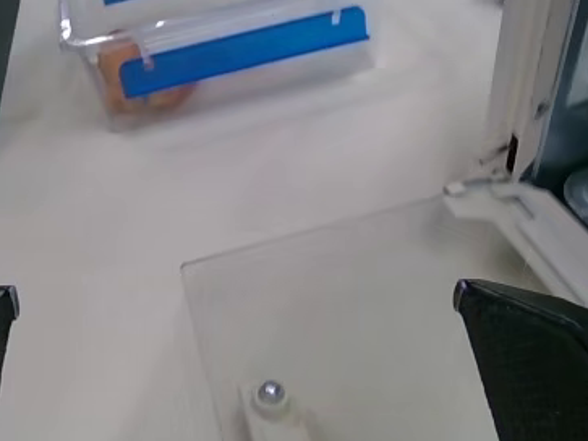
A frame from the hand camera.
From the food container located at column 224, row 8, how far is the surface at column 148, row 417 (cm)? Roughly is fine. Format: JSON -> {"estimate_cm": 23}
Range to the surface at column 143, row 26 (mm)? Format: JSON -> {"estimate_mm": 361}
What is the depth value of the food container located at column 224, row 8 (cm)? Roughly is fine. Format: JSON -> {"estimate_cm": 37}
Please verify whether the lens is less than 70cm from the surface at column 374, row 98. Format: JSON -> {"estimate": true}
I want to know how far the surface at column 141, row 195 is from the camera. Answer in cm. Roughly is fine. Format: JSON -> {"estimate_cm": 35}
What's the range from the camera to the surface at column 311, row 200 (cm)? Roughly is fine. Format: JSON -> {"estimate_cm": 33}
